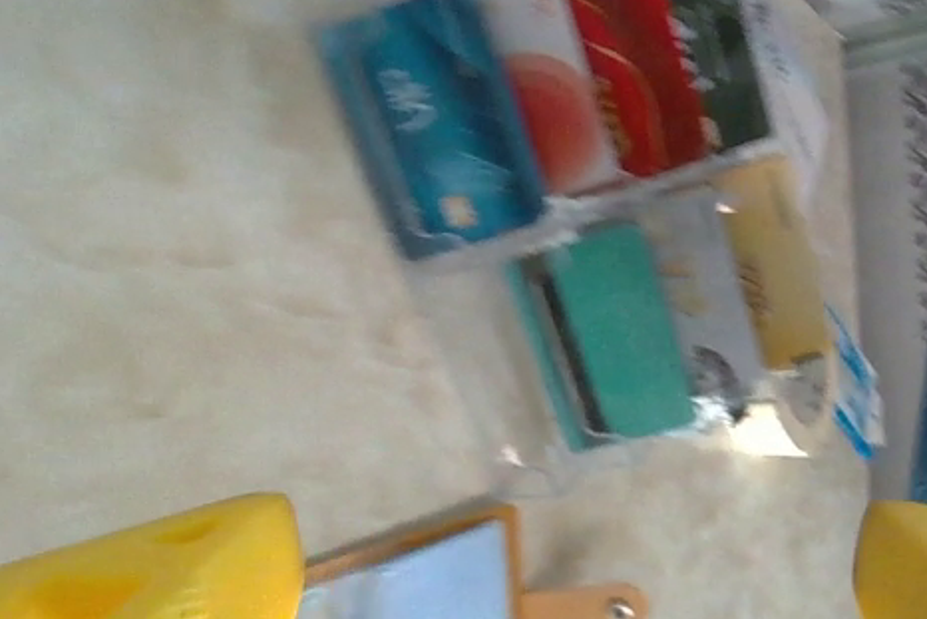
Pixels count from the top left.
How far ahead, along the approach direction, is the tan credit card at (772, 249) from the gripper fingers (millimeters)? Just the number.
215
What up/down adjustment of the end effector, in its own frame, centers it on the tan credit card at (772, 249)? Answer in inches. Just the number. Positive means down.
2.6
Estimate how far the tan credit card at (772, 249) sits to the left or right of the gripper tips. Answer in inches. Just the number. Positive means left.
-3.1
